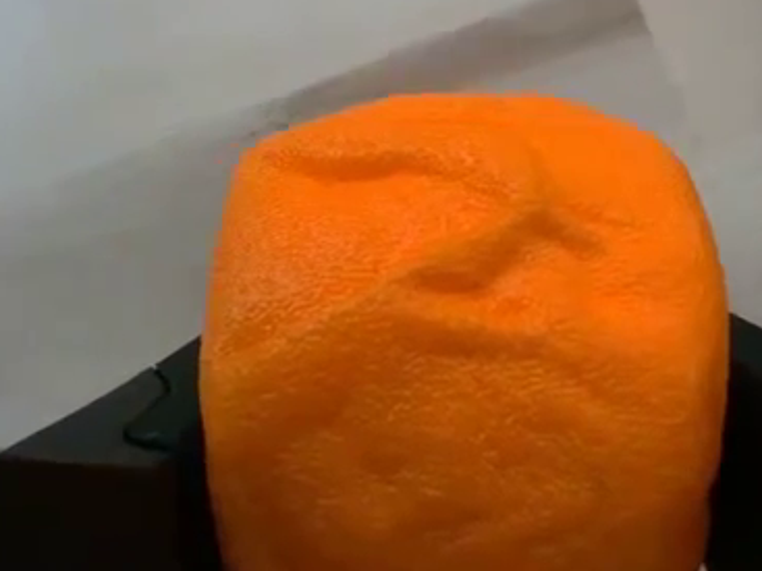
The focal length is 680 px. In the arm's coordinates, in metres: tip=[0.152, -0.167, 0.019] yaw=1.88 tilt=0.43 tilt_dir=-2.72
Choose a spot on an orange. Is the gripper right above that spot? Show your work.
Orange: pixel (464, 341)
Where the gripper would land: (483, 316)
Gap right in the picture: about -0.004 m
Gap up in the picture: about 0.001 m
Picture right, in the arm's axes = (cos(yaw), sin(yaw)) = (cos(1.88), sin(1.88)) = (-0.304, 0.953)
Picture up, in the arm's axes = (-sin(yaw), cos(yaw)) = (-0.953, -0.304)
Move = gap right * picture right + gap up * picture up = -0.004 * (-0.304, 0.953) + 0.001 * (-0.953, -0.304) = (0.000, -0.004) m
Goal = tip + move = (0.152, -0.167) + (0.000, -0.004) = (0.152, -0.171) m
Distance to move = sqrt(0.000^2 + (-0.004)^2) = 0.004 m
Lined up (within 0.02 m)? 0.004 < 0.02, so yes
